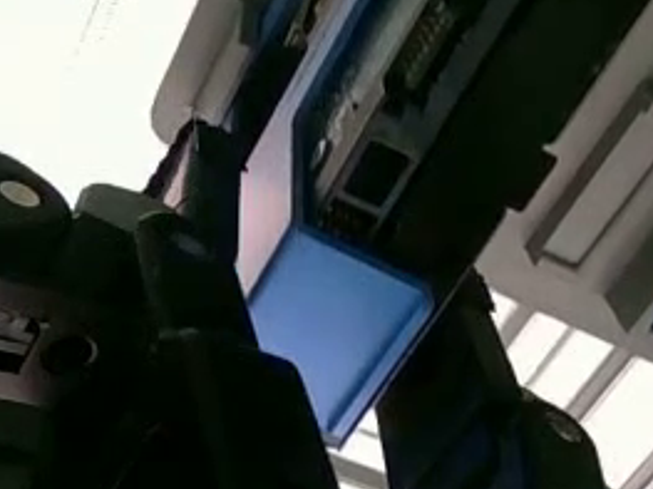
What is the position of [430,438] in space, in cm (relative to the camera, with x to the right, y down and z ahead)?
(1.4, 2.7, 13.6)

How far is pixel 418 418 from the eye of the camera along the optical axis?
141mm

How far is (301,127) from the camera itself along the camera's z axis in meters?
0.147

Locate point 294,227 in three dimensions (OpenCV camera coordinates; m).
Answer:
(-0.004, -0.002, 0.126)

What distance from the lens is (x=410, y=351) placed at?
13.6 centimetres

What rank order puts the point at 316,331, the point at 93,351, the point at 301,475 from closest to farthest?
the point at 301,475 → the point at 93,351 → the point at 316,331

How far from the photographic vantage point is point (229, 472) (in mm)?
80

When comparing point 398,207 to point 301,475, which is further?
point 398,207

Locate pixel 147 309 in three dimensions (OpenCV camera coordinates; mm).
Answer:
(-20, 7, 107)

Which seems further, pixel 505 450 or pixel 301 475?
pixel 505 450

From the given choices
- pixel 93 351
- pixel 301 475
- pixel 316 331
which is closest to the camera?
pixel 301 475

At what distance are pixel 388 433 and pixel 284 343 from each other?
2.4 cm

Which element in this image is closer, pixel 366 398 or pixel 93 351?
pixel 93 351

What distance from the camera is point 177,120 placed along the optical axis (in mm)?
275

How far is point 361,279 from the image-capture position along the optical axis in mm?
129

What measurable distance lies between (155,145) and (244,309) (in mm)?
185

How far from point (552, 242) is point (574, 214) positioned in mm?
10

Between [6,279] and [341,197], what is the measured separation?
0.146 feet

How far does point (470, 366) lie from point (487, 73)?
40 mm

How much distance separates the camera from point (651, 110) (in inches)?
10.67

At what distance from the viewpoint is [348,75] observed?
0.460ft

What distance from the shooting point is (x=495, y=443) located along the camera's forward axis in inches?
4.89

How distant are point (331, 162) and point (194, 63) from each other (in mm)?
149
